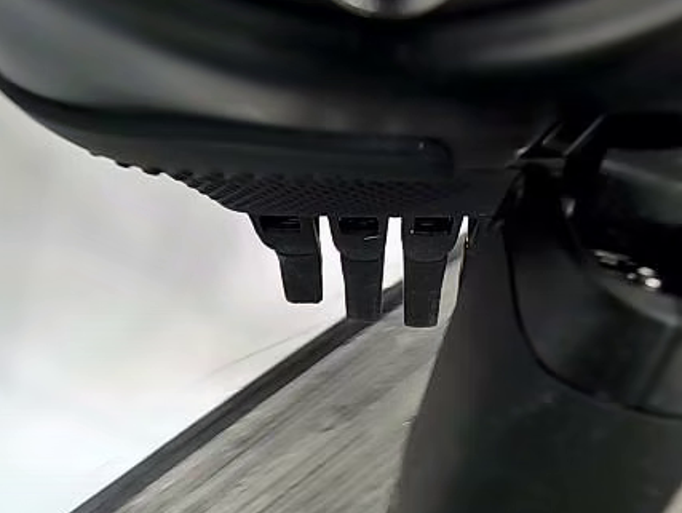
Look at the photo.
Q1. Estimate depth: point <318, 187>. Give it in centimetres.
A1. 7.8 cm

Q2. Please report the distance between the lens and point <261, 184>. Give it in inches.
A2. 3.1 in

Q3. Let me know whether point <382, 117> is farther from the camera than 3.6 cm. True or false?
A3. True

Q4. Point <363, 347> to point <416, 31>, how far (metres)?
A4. 0.530 m

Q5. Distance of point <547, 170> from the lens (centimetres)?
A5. 6.1 cm

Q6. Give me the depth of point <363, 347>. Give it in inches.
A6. 22.2 in

